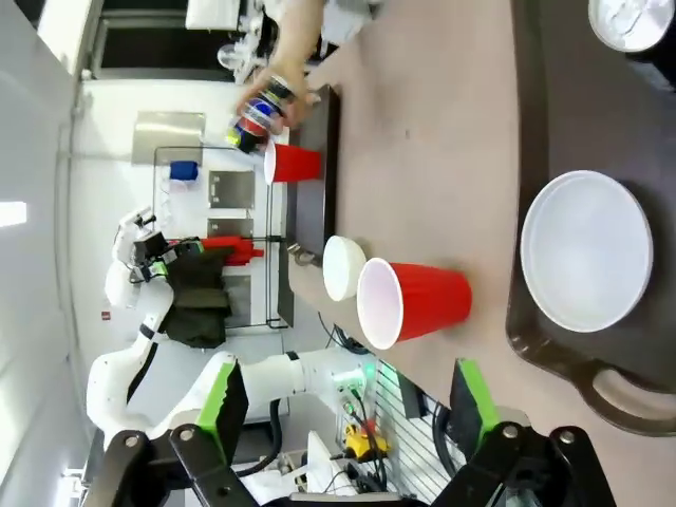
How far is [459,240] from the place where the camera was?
1.439ft

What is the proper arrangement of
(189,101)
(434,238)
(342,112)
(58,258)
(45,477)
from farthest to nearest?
(189,101) → (58,258) → (45,477) → (342,112) → (434,238)

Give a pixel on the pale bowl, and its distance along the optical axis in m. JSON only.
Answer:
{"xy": [586, 250], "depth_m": 0.274}

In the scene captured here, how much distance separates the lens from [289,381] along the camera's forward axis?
2.989 feet

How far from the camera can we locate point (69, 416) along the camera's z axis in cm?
282.0

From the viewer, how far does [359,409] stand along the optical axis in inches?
36.22

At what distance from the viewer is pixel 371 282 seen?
43.9 cm

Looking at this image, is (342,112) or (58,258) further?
(58,258)

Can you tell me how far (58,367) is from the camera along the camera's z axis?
2748 millimetres

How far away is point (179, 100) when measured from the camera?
10.921ft

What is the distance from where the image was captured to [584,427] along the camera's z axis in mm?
271

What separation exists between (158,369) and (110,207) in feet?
5.986

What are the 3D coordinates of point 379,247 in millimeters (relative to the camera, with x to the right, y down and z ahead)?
(66, -21, 618)

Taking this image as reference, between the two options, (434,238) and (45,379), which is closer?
(434,238)

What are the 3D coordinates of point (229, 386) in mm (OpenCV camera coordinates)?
(-37, 42, 120)

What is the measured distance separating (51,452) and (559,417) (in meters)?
3.667

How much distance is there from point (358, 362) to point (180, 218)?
3215 millimetres

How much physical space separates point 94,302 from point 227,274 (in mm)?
1506
